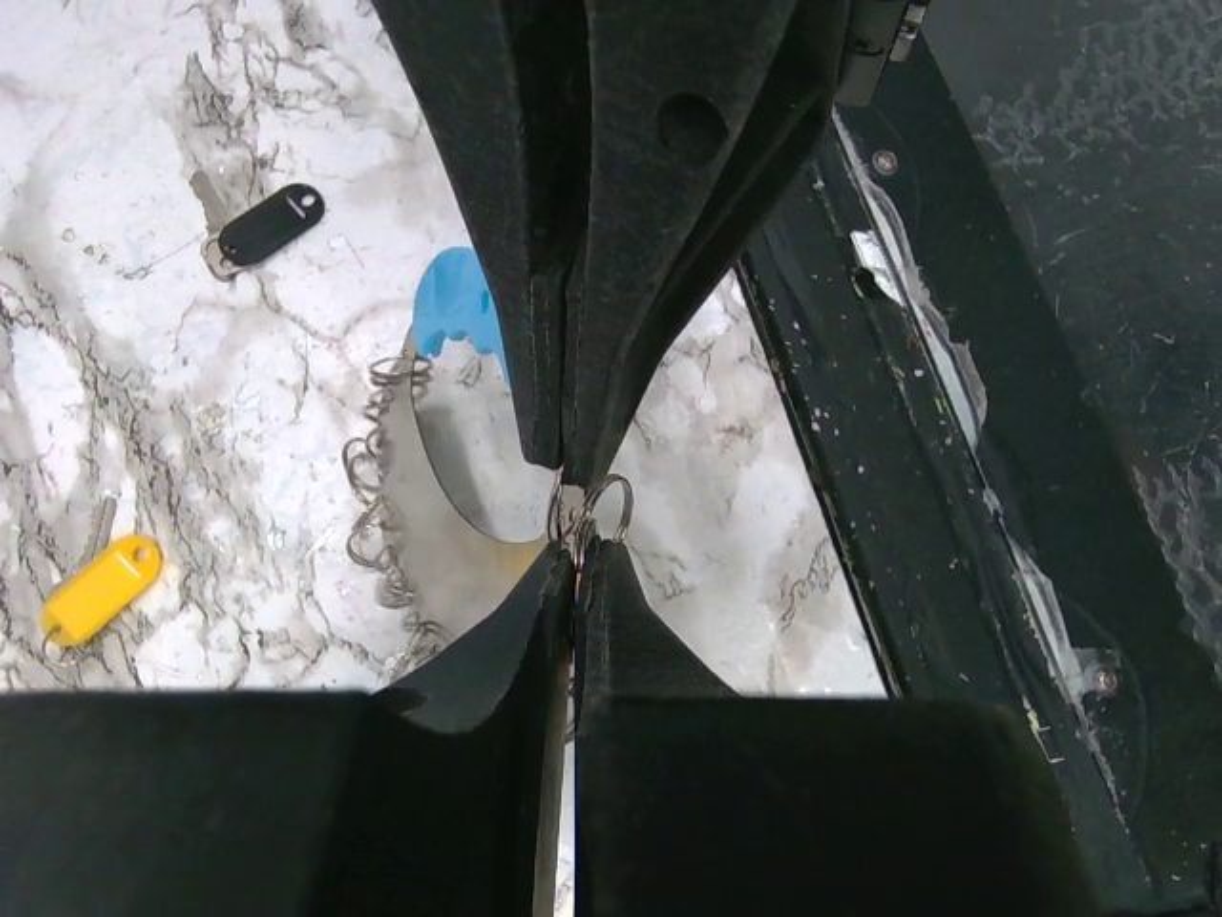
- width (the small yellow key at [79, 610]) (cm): 2.2
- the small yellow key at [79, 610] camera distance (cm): 28.0
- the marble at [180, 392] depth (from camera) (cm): 30.6
